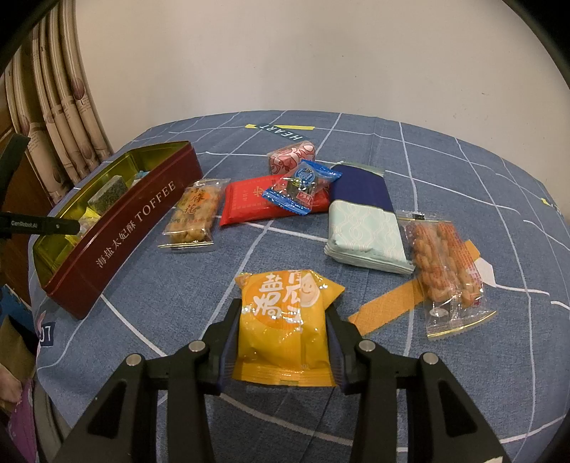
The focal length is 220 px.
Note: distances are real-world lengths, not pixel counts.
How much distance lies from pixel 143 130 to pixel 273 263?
866 mm

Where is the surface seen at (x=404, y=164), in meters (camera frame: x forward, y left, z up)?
(0.232, -0.156, 0.103)

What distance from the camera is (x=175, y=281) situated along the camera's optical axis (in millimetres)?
154

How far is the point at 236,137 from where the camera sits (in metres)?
0.345

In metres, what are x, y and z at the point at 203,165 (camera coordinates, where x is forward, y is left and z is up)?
(0.283, 0.111, 0.115)

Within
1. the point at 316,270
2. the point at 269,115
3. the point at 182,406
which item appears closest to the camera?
the point at 182,406

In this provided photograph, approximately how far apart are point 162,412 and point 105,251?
0.475 feet

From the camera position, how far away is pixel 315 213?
18.5 cm

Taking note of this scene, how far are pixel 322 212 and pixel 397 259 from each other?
7.9 cm

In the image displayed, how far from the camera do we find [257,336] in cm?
9.4

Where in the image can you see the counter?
[463,171]

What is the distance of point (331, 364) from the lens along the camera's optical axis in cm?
8.4

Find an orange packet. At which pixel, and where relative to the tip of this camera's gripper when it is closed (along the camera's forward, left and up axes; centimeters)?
(283, 326), offset (-3.6, 0.0, 0.1)

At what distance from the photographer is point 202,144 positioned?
34.9 cm

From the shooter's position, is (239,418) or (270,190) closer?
(239,418)

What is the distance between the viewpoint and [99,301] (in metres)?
0.146

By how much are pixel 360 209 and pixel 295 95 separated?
39.2 centimetres

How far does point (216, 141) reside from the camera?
34.6 centimetres

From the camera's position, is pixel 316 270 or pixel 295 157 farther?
pixel 295 157
